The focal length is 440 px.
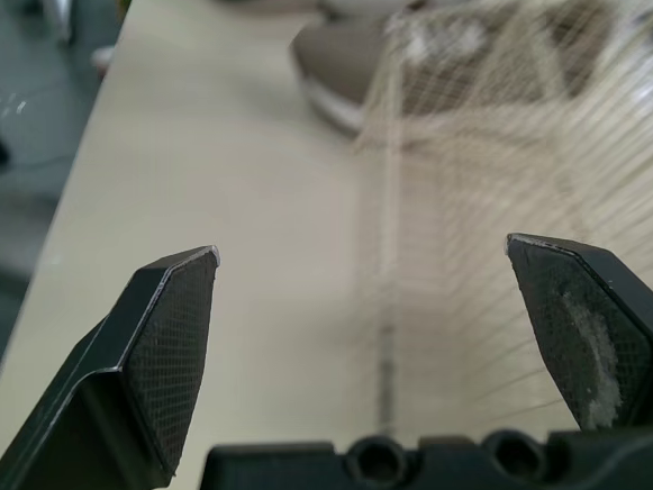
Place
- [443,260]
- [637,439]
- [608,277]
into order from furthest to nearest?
[443,260], [608,277], [637,439]

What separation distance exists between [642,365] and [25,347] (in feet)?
0.90

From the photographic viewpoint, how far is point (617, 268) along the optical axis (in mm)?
72

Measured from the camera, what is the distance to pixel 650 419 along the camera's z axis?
0.200 ft

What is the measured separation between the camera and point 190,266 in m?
0.09

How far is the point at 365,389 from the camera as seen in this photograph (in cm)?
26.0

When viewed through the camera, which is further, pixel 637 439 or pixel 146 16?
pixel 146 16

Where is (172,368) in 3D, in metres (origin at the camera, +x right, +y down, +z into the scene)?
(-0.026, 0.021, 0.074)

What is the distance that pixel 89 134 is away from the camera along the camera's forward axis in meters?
0.32

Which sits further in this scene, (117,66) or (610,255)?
(117,66)

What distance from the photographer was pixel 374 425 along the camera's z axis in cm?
25.0

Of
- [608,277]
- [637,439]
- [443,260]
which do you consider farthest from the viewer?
[443,260]

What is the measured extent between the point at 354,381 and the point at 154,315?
209 mm

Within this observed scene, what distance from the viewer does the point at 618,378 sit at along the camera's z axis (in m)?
0.06

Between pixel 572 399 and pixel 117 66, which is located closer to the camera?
pixel 572 399

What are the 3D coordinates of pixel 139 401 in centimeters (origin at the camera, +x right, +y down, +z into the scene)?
(-2.7, 2.3, 6.3)

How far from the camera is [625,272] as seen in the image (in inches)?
2.80

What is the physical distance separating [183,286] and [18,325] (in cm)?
21.7

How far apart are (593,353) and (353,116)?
0.27 meters

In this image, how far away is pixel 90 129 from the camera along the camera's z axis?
32.6 cm

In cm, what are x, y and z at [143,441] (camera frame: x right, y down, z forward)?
(-2.7, 2.9, 6.5)
